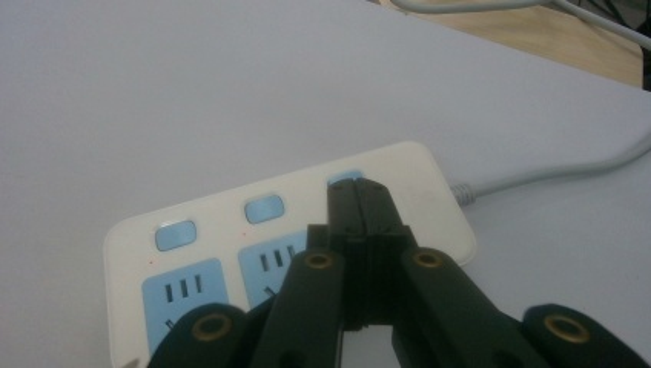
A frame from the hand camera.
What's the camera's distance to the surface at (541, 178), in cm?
19.9
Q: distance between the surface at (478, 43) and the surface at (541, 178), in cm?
12.6
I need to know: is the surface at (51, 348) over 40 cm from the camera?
no
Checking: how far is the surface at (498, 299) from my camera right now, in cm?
17.8
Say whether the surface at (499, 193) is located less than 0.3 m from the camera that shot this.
yes
